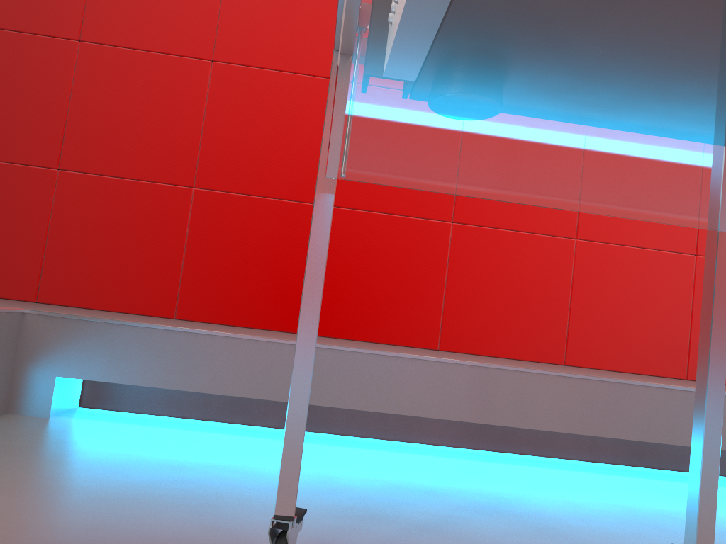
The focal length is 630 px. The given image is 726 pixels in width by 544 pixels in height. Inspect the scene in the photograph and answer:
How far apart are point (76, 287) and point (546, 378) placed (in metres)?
1.69

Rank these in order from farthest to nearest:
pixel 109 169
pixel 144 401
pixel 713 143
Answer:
pixel 109 169 > pixel 144 401 > pixel 713 143

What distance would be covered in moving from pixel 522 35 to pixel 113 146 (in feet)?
7.52

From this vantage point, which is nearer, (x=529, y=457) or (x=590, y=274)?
(x=529, y=457)

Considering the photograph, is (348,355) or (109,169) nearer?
(348,355)

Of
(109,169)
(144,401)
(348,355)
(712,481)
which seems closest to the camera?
(712,481)

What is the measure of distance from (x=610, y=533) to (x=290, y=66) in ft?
6.47

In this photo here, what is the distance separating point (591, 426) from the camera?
1622 millimetres

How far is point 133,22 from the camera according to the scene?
2403 mm

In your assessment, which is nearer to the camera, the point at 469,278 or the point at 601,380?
the point at 601,380

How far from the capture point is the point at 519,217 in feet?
8.12

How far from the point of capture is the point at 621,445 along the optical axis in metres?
1.83

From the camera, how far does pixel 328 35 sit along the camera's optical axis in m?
2.47

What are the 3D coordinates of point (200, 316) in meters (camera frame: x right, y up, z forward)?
(-0.60, -0.17, 2.34)

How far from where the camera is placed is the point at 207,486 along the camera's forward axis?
3.60 ft

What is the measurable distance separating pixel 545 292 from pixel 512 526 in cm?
150

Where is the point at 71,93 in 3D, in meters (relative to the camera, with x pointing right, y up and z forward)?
(-1.09, 0.67, 2.36)

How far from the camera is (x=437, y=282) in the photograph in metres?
2.43

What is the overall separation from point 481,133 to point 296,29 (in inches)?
84.6

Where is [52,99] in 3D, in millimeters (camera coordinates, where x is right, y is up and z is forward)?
(-1165, 647, 2356)

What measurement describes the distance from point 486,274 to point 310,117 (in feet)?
2.99

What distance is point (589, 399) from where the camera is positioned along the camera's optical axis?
1.63 m

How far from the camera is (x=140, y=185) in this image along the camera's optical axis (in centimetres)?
236
